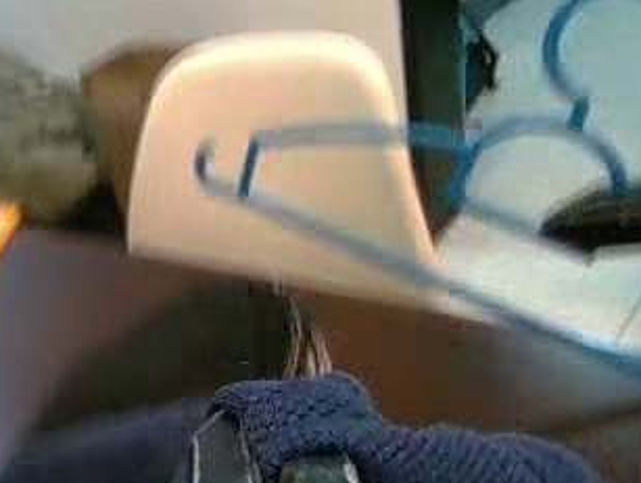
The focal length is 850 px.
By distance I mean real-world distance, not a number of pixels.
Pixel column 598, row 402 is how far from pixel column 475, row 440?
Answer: 0.389 metres
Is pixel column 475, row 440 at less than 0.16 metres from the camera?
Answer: yep
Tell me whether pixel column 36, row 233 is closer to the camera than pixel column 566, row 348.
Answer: nope
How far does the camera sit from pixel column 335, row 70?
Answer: 0.769 metres
